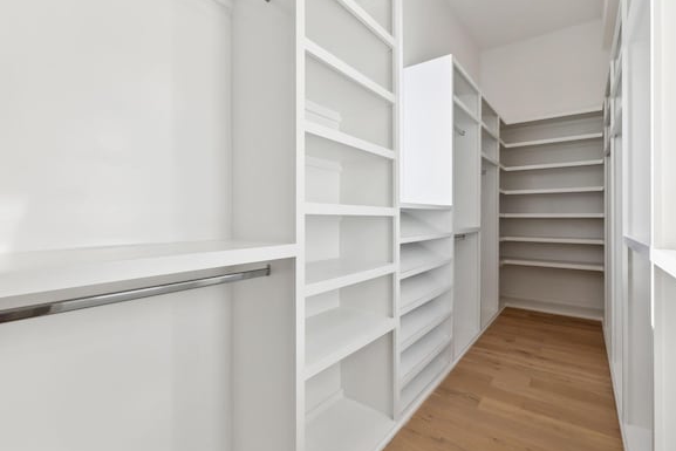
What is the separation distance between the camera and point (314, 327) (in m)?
1.45

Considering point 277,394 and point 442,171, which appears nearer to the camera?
point 277,394

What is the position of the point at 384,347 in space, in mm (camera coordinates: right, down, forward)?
(217, 565, 1561)

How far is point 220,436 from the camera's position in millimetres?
1221

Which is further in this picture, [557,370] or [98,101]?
[557,370]

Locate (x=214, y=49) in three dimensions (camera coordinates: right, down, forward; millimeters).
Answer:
(-441, -631, 1183)

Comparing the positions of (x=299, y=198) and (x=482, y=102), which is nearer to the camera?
(x=299, y=198)

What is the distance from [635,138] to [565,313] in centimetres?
263

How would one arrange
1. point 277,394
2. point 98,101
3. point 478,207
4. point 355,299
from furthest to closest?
point 478,207 → point 355,299 → point 277,394 → point 98,101

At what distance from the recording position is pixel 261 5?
113 cm

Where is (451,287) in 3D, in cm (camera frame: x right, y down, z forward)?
(74, 40, 217)

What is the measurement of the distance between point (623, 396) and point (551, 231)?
2215mm

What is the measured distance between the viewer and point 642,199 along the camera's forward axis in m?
1.16

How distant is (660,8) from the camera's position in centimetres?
74

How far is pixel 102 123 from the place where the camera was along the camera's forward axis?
0.91 m

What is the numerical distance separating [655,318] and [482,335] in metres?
2.09

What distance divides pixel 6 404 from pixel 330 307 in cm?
117

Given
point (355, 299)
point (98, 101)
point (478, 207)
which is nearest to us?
point (98, 101)

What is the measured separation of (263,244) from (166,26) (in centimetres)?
76

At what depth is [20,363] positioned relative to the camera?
2.59 ft

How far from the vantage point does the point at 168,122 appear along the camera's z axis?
1.06m

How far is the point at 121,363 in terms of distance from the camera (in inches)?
37.9

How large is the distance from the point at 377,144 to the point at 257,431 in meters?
1.24
